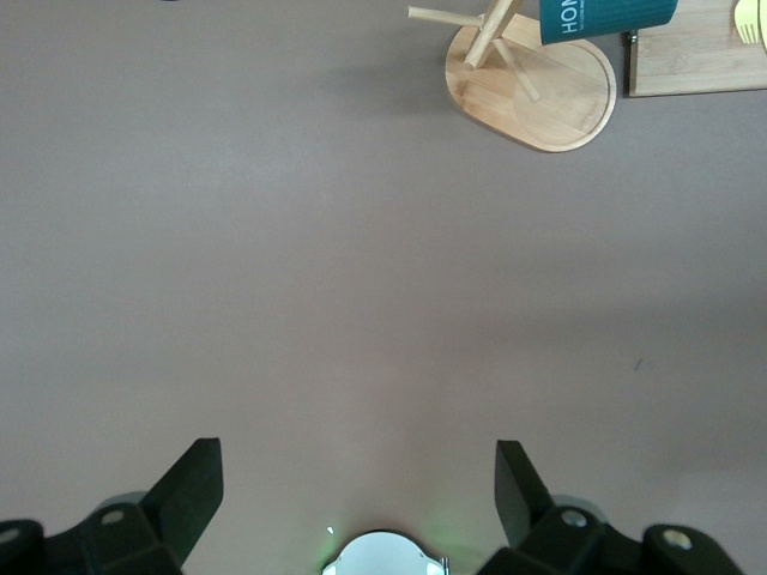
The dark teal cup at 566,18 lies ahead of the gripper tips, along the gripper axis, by 22 cm.
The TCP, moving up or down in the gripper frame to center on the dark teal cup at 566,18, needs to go 26 cm up.
